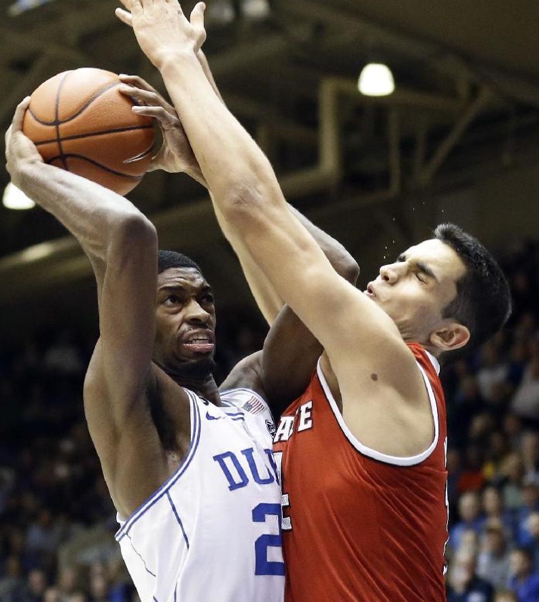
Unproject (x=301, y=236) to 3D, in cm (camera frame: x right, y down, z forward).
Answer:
(8, -16, 326)

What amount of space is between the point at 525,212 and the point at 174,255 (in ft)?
44.2

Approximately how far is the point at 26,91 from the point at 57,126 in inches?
434

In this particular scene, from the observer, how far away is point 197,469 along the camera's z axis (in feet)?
11.1

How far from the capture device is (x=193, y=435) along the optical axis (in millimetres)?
3420

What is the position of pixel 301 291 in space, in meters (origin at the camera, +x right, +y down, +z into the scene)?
(0.08, -0.02, 3.19)

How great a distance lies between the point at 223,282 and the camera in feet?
65.3

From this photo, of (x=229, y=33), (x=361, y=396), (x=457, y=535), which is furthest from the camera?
(x=229, y=33)

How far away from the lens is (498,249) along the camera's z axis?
55.4ft

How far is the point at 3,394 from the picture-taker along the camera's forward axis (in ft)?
66.5

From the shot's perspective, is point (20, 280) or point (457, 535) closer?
point (457, 535)

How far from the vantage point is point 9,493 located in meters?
18.2

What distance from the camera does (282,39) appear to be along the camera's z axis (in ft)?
46.2

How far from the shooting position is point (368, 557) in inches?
128

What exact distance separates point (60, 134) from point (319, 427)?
1103mm

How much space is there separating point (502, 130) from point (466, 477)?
18.9ft

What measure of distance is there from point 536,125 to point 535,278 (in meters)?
2.67

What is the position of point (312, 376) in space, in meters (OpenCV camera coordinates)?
(0.12, 0.22, 3.73)

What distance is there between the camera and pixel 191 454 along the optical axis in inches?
133

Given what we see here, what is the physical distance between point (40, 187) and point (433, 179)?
1395 centimetres

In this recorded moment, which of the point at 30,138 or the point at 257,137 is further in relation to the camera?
the point at 257,137

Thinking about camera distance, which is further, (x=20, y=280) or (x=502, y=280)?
(x=20, y=280)

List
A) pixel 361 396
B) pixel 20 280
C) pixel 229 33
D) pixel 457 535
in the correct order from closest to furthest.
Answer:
1. pixel 361 396
2. pixel 457 535
3. pixel 229 33
4. pixel 20 280
